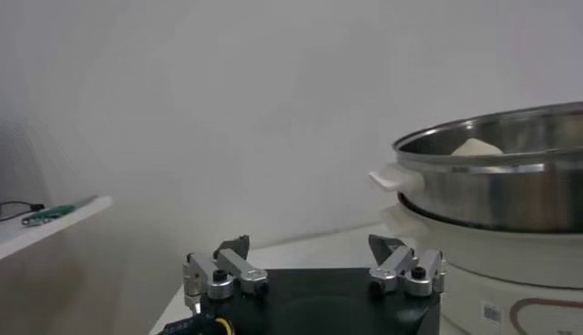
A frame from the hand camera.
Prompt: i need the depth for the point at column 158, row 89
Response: 67.7 centimeters

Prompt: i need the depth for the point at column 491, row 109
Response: 64.8 centimeters

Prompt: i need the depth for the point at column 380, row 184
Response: 36.5 centimeters

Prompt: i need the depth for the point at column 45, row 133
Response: 71.1 centimeters

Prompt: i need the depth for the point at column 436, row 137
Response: 48.7 centimeters

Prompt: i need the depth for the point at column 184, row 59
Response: 66.1 centimeters

